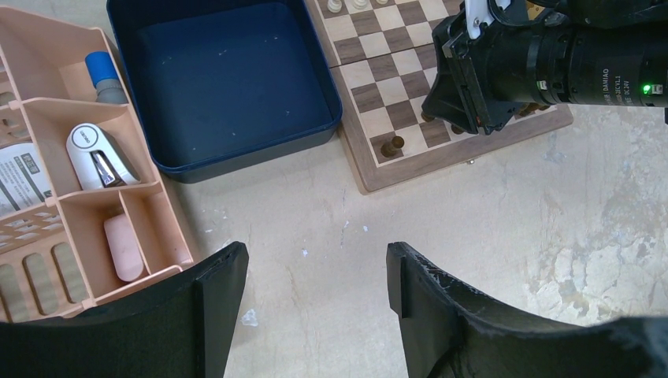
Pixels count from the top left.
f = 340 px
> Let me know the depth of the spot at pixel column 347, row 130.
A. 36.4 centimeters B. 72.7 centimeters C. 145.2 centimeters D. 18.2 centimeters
A
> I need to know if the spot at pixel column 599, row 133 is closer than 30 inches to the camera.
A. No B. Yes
B
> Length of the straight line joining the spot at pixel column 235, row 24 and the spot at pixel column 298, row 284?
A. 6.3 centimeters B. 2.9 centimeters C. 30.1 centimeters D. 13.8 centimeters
C
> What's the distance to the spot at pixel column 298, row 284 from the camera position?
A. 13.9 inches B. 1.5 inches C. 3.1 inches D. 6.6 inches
A
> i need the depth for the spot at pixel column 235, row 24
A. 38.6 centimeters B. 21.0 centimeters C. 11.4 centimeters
A
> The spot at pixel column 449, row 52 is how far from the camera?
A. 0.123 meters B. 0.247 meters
B
